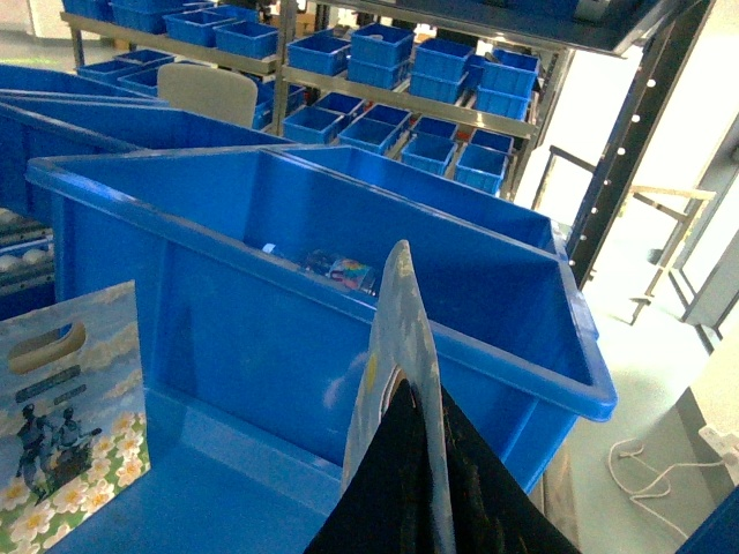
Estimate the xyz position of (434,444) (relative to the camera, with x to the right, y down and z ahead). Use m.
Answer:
(0.009, 0.026, 0.076)

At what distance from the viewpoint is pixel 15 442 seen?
0.257 meters

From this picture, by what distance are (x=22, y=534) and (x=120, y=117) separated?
0.829 m

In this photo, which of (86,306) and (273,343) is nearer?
(86,306)

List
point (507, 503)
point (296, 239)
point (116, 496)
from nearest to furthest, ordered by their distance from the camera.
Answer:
point (507, 503) → point (116, 496) → point (296, 239)

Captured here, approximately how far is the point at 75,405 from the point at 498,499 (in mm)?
305

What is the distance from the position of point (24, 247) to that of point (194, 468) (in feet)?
1.459

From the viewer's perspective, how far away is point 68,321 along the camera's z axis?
27.0 cm

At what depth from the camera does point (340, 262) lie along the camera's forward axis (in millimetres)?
643

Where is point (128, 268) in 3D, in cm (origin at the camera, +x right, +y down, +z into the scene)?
(-20.0, -1.6, 36.5)

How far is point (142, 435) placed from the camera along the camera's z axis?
1.124ft

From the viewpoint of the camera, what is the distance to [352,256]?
2.255ft

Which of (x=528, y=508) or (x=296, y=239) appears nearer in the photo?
(x=528, y=508)

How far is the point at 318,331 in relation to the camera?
12.89 inches

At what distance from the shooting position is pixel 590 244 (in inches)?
28.62

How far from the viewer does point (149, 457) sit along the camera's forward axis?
36.6 cm

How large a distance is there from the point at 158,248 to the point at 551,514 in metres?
0.456
